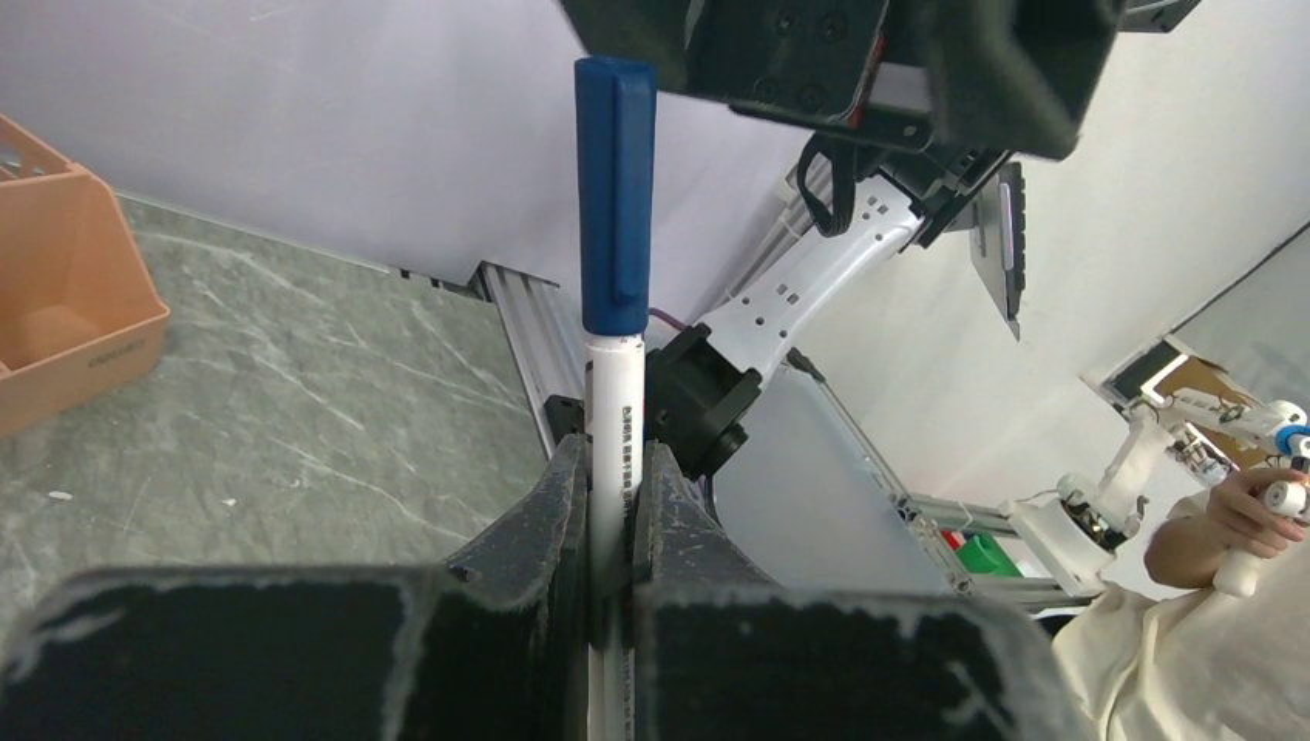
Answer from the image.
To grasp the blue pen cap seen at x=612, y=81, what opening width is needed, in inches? 0.4 inches
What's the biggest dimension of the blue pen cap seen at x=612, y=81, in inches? 1.6 inches
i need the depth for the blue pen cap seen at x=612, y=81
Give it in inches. 3.5 inches
